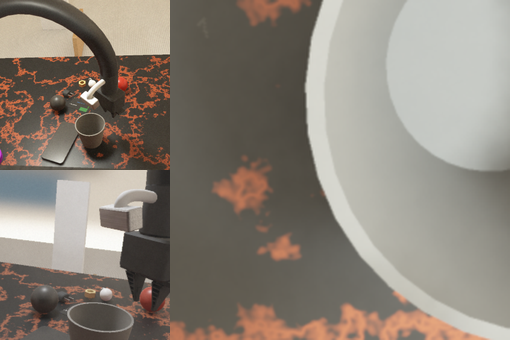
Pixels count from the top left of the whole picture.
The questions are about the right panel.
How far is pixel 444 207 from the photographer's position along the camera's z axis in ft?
0.559

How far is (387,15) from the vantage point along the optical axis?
0.571 ft

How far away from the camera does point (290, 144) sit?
0.204m

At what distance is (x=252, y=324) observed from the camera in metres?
0.216

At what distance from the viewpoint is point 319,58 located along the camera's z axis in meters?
0.121
